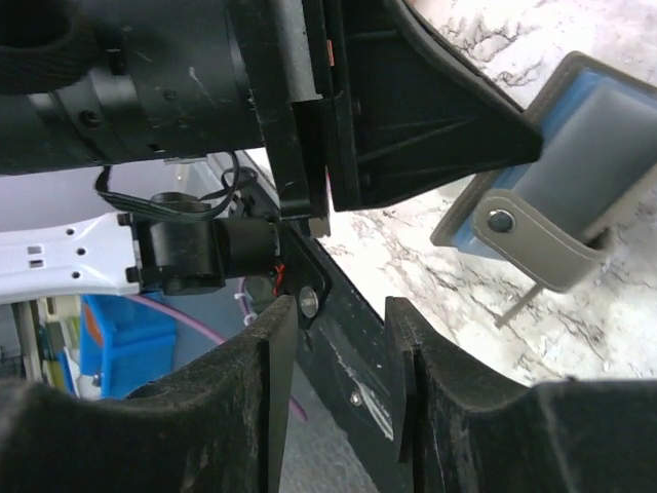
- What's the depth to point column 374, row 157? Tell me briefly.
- In this image, the depth of point column 374, row 157 is roughly 6.3 inches.
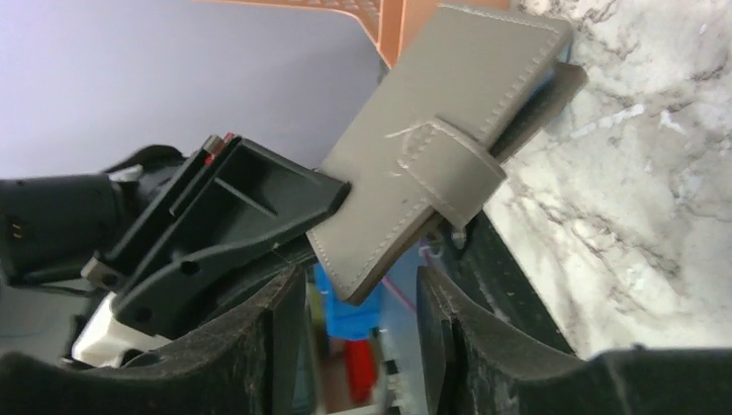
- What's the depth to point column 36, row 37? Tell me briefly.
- In this image, the depth of point column 36, row 37 is roughly 23.8 inches.
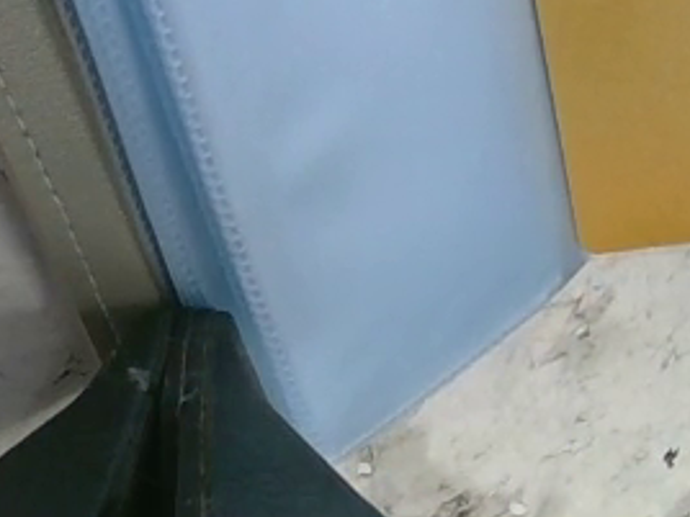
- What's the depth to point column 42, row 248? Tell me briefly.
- In this image, the depth of point column 42, row 248 is roughly 5.4 inches.
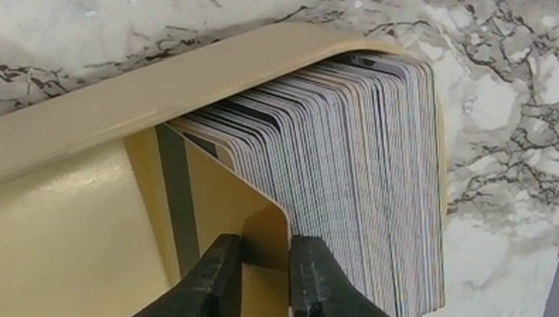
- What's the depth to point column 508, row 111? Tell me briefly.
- In this image, the depth of point column 508, row 111 is roughly 10.8 inches.
